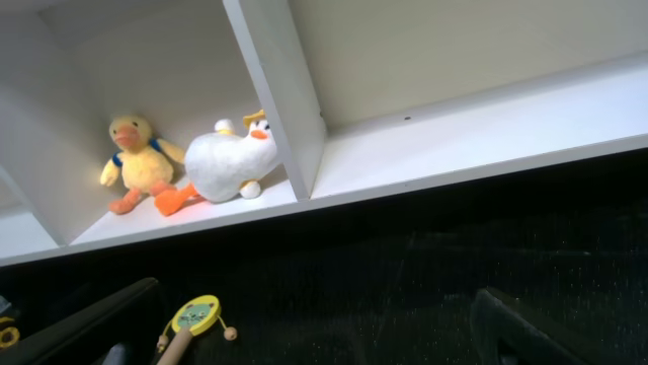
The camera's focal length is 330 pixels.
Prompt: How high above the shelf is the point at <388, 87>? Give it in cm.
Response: about 3.6 cm

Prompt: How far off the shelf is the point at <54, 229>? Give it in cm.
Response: about 2.0 cm

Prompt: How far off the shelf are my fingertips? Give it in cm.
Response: about 8.1 cm

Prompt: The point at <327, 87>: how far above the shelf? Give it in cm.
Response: about 5.8 cm

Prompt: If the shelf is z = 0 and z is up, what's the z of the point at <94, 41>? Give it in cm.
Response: about 20.2 cm

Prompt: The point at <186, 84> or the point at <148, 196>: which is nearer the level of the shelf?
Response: the point at <148, 196>

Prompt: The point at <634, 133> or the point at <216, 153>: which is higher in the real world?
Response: the point at <216, 153>

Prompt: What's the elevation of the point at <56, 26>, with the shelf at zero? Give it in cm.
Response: about 23.1 cm

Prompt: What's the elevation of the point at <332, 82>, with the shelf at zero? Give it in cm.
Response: about 6.3 cm

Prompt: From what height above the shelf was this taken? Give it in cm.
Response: about 15.2 cm

